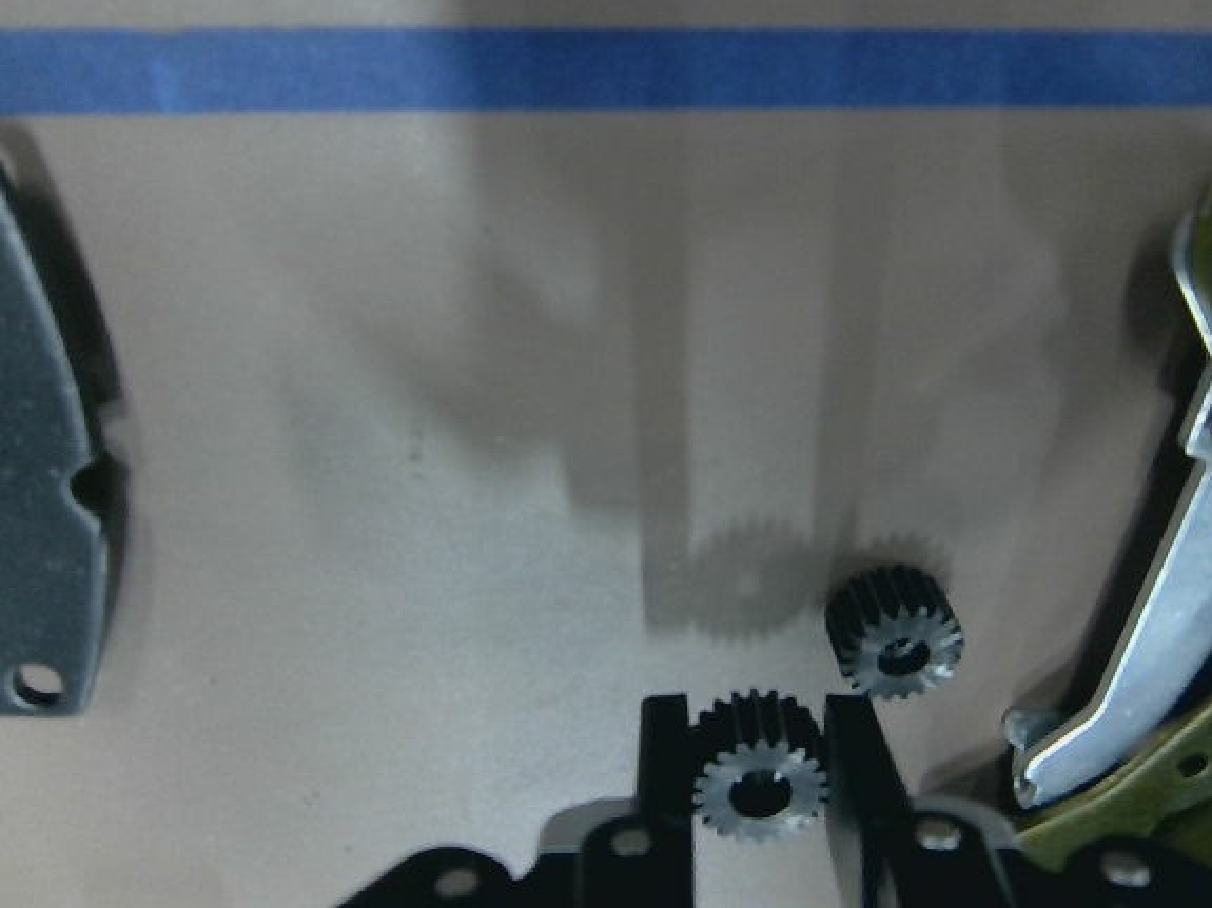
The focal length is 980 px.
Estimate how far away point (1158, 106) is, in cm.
13.3
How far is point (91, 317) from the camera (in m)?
0.131
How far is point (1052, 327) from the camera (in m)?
0.148
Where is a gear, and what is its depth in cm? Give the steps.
Pixel: (896, 635)
Edge pixels: (864, 575), (922, 692)
Size in the image = √((922 - 864)² + (692 - 575)²) = 131 px
True size ≈ 2.3 cm
Depth = focal length · true size / size in the image = 980 · 2.3 / 131 = 17.2 cm
